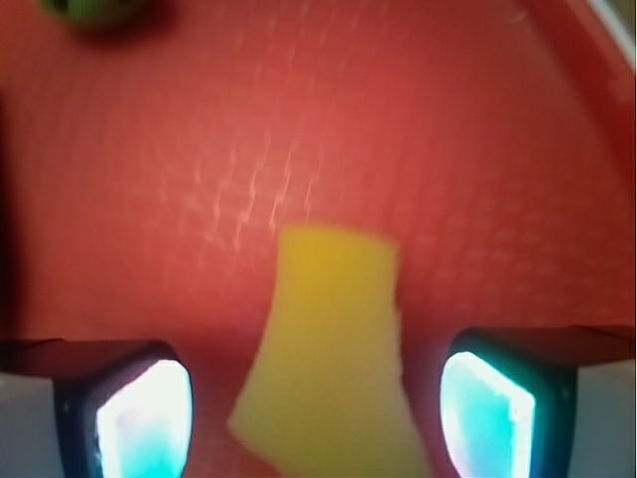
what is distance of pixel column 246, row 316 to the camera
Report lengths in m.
0.096 m

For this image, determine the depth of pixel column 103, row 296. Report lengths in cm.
9.4 cm

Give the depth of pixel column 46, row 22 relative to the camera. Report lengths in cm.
9.6 cm

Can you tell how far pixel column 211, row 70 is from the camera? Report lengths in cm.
9.8 cm

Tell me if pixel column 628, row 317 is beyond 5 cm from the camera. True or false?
True

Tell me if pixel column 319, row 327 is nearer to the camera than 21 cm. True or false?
True

